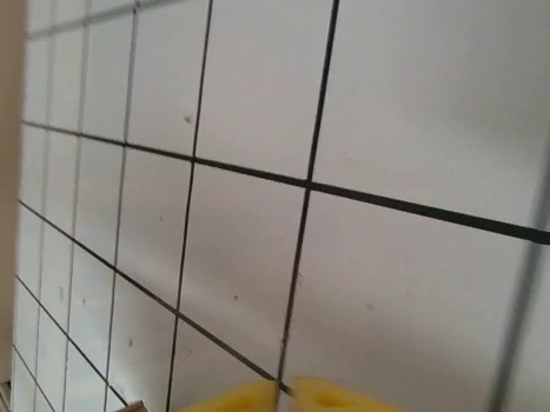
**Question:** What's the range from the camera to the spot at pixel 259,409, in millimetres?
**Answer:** 74

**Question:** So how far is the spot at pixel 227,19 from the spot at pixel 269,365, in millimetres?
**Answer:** 188

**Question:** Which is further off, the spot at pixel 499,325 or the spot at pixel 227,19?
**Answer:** spot at pixel 227,19

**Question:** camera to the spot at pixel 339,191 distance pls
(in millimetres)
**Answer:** 200

